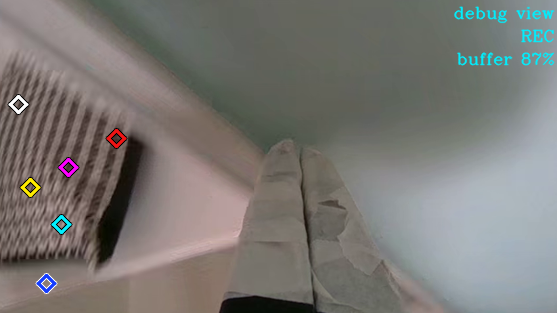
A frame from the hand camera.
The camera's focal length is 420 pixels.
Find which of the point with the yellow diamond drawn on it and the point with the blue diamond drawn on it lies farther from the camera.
The point with the blue diamond drawn on it.
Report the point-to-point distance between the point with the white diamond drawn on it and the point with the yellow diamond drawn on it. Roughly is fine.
13 centimetres.
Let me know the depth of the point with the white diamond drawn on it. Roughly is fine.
54 centimetres.
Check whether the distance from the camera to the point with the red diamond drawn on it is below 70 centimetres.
Yes.
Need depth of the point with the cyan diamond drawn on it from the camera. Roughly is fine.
45 centimetres.
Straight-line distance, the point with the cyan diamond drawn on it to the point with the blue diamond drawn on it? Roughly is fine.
16 centimetres.
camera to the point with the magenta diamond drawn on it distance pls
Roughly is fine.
46 centimetres.
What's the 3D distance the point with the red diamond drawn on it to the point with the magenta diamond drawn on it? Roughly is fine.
6 centimetres.
